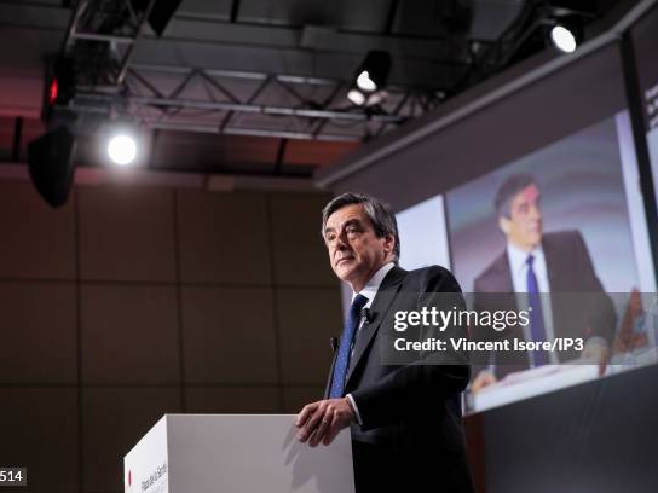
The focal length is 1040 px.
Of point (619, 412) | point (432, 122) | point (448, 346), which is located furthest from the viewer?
point (432, 122)

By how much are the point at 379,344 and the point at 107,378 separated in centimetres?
553

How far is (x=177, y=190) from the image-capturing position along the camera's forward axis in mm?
7792

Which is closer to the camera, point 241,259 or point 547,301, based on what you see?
point 547,301

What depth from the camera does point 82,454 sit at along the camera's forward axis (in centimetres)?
705

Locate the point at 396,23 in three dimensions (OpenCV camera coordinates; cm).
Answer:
(41, -137, 639)

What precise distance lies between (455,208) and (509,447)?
4.33ft

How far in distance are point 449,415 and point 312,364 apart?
5877 millimetres

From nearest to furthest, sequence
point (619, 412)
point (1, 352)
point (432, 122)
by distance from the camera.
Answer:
point (619, 412), point (432, 122), point (1, 352)

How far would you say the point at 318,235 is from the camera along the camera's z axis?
8054 millimetres

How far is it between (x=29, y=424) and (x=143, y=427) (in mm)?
774

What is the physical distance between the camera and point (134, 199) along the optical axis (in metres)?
7.64

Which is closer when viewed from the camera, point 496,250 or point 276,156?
point 496,250

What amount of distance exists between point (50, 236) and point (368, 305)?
551cm

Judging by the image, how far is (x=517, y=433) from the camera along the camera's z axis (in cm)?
545

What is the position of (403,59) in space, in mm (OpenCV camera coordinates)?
(462, -1161, 6476)

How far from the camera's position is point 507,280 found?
535 cm

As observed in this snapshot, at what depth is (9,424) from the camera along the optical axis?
691cm

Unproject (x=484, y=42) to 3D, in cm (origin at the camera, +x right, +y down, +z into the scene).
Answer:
(96, -126, 645)

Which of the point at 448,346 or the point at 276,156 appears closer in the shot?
the point at 448,346

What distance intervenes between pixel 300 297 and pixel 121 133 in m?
2.38

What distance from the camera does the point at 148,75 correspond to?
6254mm

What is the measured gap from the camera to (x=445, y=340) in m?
1.99
